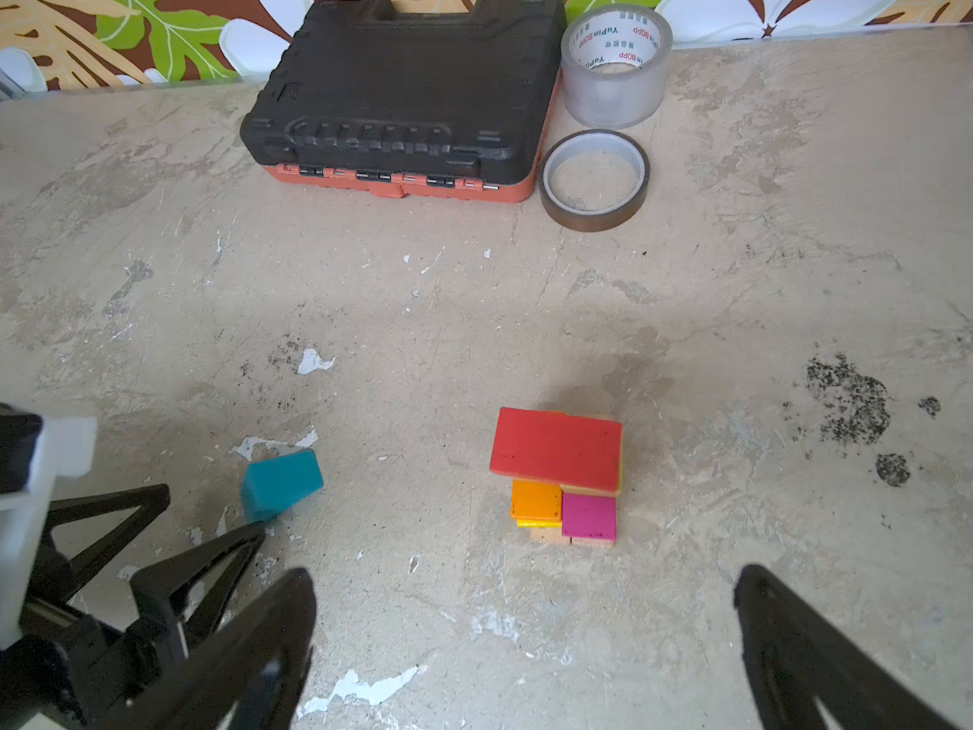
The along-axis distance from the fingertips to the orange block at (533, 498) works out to 11.5 cm.
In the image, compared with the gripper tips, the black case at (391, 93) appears higher.
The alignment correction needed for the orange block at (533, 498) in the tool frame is 0.9 cm right and 8.8 cm down.
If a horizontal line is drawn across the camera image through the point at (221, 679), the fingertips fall above it.
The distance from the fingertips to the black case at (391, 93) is 38.5 cm.
